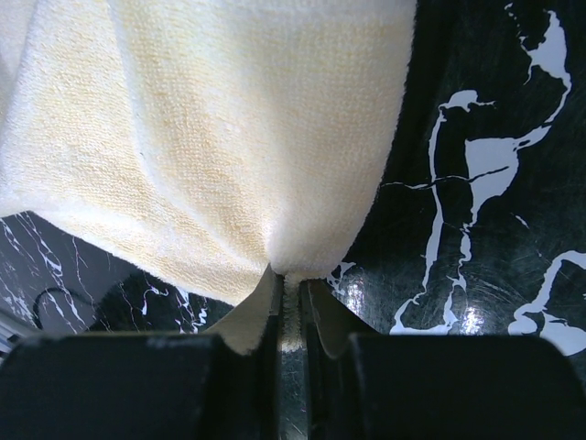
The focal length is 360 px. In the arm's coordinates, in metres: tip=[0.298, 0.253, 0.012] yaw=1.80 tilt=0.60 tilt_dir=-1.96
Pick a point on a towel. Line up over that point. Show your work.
Towel: at (206, 139)
Where the gripper would land: (297, 264)
Offset right in the picture: about -0.029 m
Offset up in the picture: about 0.054 m
Picture right, in the arm's axes = (cos(yaw), sin(yaw)) = (cos(1.80), sin(1.80)) = (-0.227, 0.974)
Picture up, in the arm's axes = (-sin(yaw), cos(yaw)) = (-0.974, -0.227)
Move = offset right * picture right + offset up * picture up = -0.029 * (-0.227, 0.974) + 0.054 * (-0.974, -0.227) = (-0.046, -0.041) m
New position = tip + move = (0.298, 0.253) + (-0.046, -0.041) = (0.252, 0.212) m
Length of the move = sqrt((-0.046)^2 + (-0.041)^2) = 0.062 m
Lined up before the move (within 0.02 m)? 0.062 >= 0.02, so no
